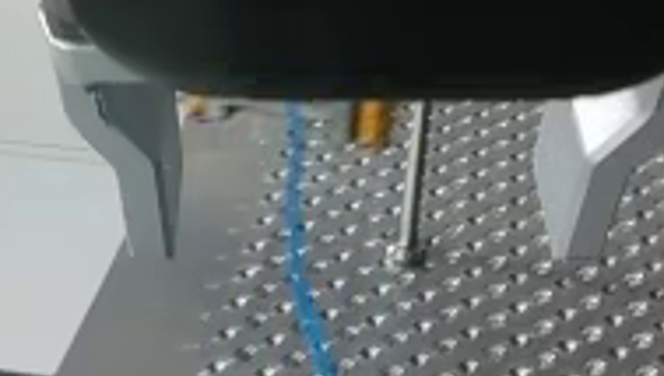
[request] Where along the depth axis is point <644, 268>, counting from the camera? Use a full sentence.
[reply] The z-distance from the camera to point <644, 268> is 49.1 cm.
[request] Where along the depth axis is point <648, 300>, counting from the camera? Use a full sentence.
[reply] The z-distance from the camera to point <648, 300> is 47.5 cm.
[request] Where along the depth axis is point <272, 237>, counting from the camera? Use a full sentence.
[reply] The z-distance from the camera to point <272, 237> is 50.1 cm.
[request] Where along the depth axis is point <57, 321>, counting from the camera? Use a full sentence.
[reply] The z-distance from the camera to point <57, 321> is 144.8 cm.
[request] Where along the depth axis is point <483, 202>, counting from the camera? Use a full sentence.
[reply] The z-distance from the camera to point <483, 202> is 52.9 cm.
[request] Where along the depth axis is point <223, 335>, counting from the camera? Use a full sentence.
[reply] The z-distance from the camera to point <223, 335> is 44.8 cm.
